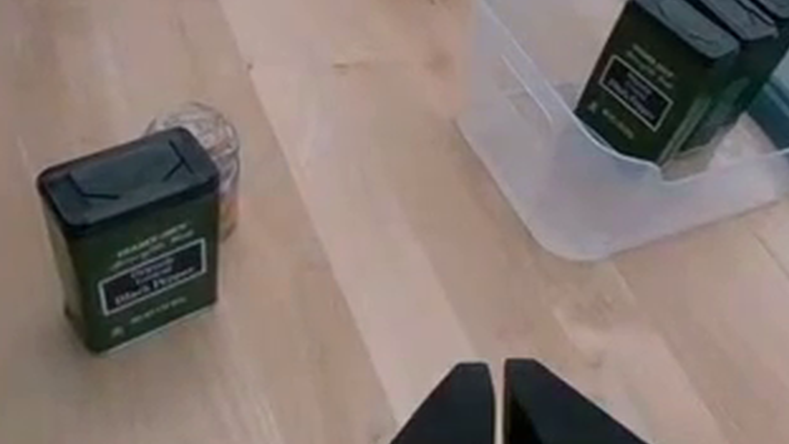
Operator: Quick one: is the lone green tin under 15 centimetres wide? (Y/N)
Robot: Y
